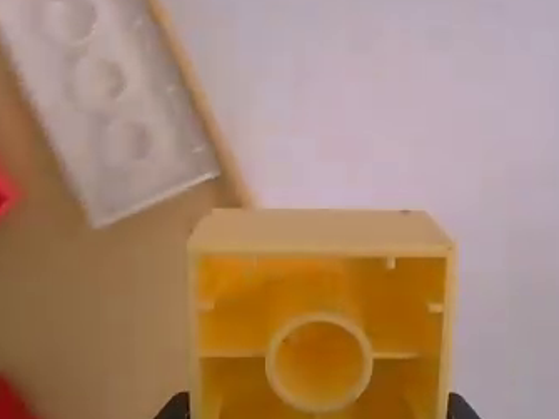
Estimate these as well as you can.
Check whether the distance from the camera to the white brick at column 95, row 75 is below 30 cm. yes
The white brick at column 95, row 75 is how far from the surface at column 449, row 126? about 10.2 cm
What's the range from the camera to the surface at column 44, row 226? about 16.7 cm
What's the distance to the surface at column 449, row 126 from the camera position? about 19.3 cm
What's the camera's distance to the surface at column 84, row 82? about 15.7 cm
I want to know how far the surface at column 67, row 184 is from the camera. about 16.7 cm
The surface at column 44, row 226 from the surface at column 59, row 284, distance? about 1.6 cm
